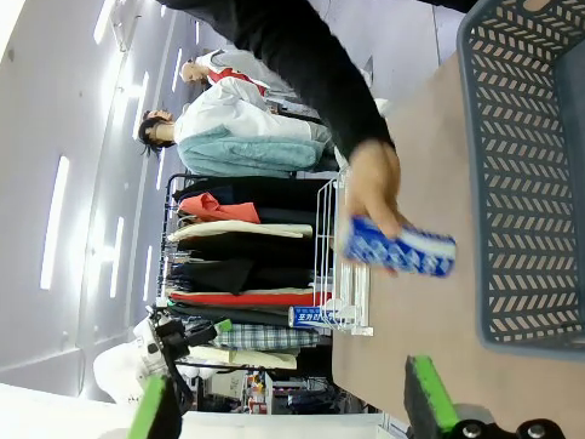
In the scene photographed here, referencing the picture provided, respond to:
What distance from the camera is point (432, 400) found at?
108 millimetres

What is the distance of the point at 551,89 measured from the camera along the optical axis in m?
0.45

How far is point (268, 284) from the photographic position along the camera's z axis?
159.6cm

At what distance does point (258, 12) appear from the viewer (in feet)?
1.99

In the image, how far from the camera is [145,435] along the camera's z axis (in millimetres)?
96

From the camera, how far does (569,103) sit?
0.43 metres
